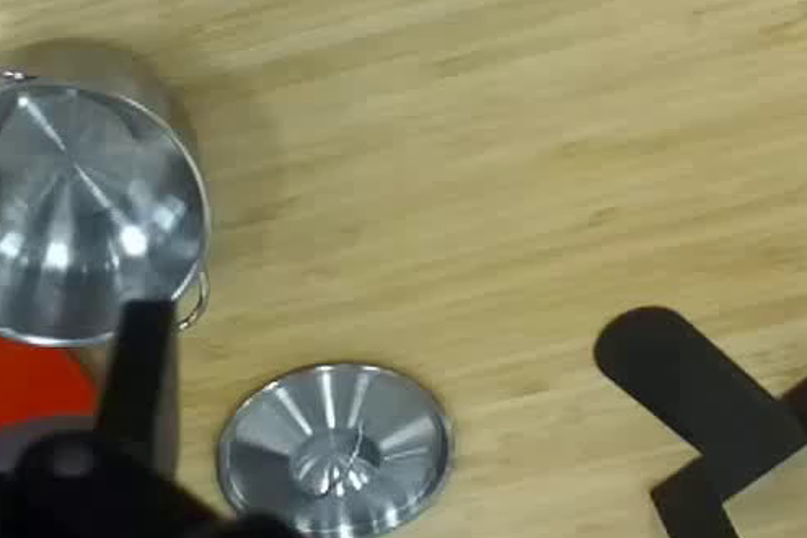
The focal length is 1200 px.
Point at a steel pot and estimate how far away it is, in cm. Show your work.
Position in the image: (52, 199)
Edges: (52, 41), (56, 344)
Apparent span = √((56 − 52)² + (344 − 41)²) = 303 px
True span ≈ 12.7 cm
Depth = focal length × true span / apparent span = 1200 × 12.7 / 303 = 50.3 cm
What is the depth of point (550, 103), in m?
0.528
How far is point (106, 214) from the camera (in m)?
0.530
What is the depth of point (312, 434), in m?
0.610
